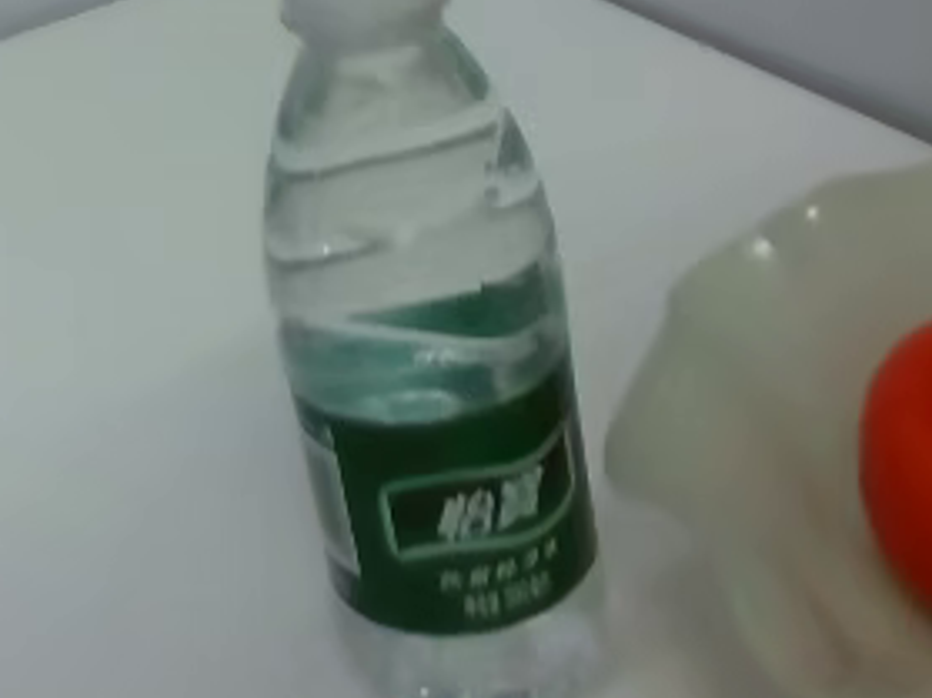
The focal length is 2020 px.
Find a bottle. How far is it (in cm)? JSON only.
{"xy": [412, 238], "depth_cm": 38.4}
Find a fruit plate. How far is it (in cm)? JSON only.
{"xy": [739, 422], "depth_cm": 44.9}
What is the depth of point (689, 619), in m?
0.455
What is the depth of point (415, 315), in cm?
38.6
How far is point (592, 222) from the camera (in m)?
0.624
